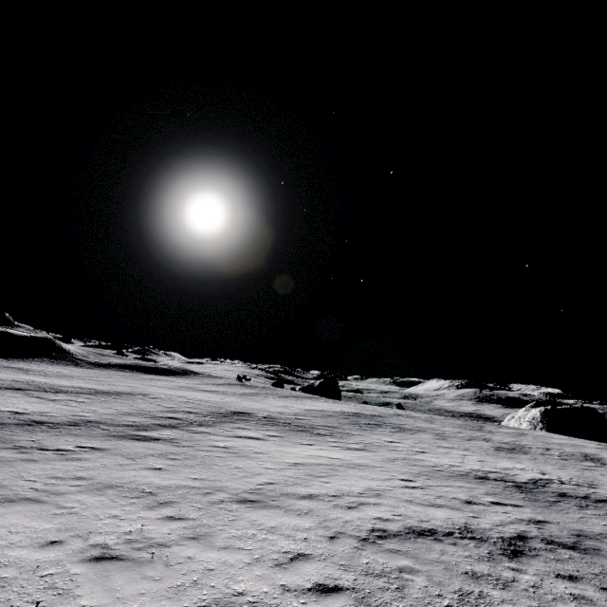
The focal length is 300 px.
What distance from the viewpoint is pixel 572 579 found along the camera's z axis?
22.3 feet

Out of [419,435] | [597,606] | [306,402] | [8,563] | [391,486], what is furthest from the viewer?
[306,402]

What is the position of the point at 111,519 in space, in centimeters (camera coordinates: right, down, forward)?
(-447, 502, 706)

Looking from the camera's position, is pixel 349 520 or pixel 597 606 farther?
pixel 349 520

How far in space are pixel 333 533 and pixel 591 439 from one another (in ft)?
198

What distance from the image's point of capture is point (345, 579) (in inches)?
227

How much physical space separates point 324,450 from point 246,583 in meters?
13.3

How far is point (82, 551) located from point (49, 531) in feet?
3.96

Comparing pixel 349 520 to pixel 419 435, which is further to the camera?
pixel 419 435

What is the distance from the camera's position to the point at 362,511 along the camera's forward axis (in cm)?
922

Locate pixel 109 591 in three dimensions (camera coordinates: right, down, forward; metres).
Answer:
(-3.04, 4.51, 4.76)

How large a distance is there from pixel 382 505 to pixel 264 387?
6200 cm

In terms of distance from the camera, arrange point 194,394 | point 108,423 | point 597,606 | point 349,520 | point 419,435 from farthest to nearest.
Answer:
point 194,394 > point 419,435 > point 108,423 > point 349,520 > point 597,606

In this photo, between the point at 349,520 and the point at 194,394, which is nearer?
the point at 349,520

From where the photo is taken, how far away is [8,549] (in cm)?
552

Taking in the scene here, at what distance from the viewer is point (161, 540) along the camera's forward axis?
21.0 ft

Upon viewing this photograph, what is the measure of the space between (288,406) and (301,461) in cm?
2629

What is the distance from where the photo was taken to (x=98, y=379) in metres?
43.2

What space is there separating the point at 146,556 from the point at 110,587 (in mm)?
983

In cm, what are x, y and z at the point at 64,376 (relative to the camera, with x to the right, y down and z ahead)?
(-3354, 1016, 4250)

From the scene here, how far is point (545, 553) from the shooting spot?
794 cm

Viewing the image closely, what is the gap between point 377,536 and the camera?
7707mm

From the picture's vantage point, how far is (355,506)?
375 inches
